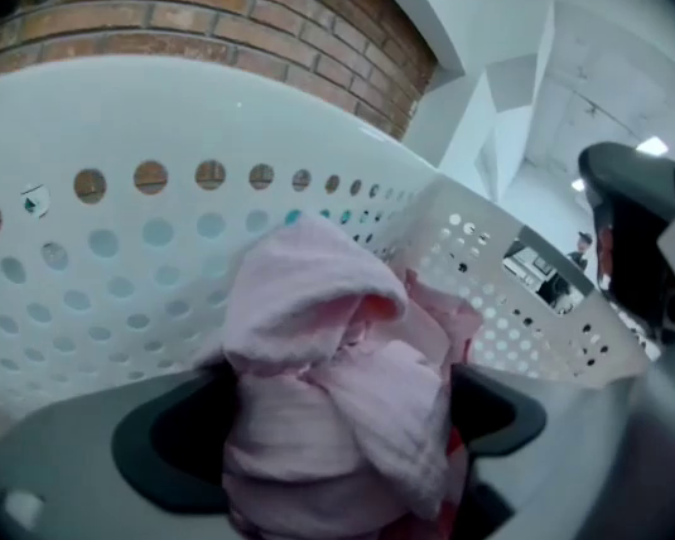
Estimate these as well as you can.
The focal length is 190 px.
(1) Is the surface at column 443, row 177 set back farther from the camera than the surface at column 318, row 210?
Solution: Yes.
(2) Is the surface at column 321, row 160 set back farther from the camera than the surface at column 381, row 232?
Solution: No.
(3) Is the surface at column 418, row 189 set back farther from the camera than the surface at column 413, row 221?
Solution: No.
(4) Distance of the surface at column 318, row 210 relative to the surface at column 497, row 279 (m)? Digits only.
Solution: 0.157
